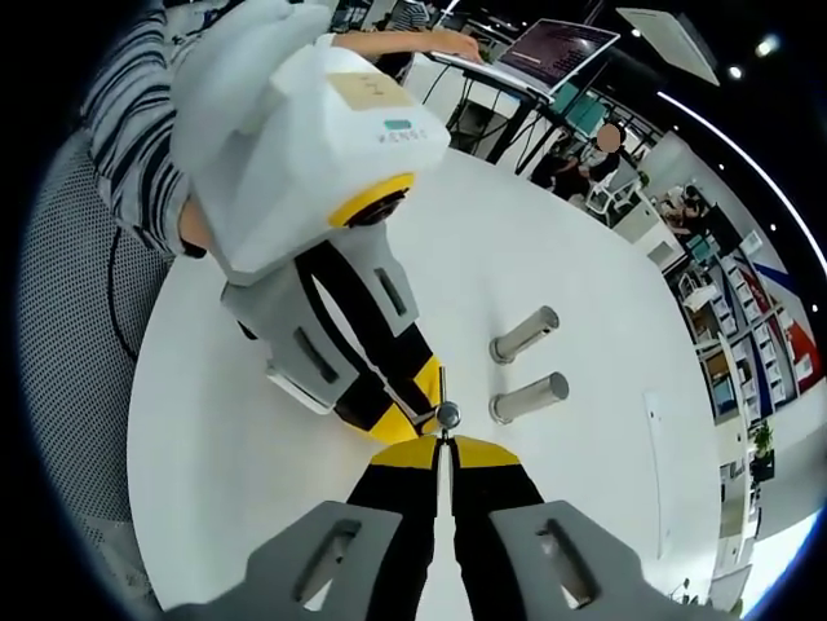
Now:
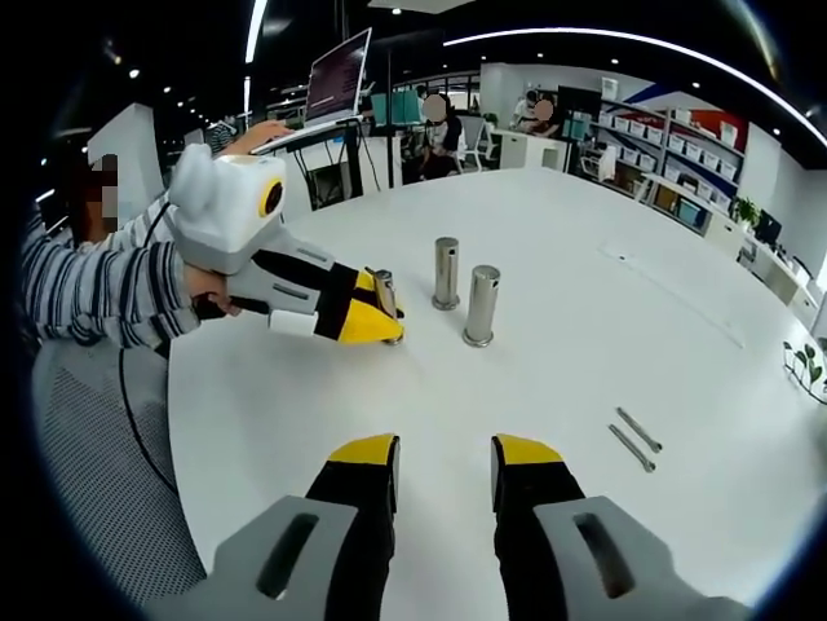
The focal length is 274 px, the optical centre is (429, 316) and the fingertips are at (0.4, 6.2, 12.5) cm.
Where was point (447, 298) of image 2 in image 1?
[506, 353]
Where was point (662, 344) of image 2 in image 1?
[613, 518]
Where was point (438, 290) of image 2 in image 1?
[504, 341]
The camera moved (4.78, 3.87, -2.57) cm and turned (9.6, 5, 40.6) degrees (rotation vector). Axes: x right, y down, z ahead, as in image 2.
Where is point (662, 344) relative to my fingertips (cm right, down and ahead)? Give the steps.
Same point in image 1: (613, 518)
Lens distortion: too large to triangulate
Depth by eye ≈ 20.9 cm
Right of the camera ≈ 24.5 cm
Down from the camera ≈ 3.0 cm
From the fingertips = (right, down, depth) - fingertips = (24.5, 3.0, 20.9) - (0.4, 6.2, 12.5) = (24.1, -3.2, 8.4) cm
If I closed now, would that point be between the fingertips? no
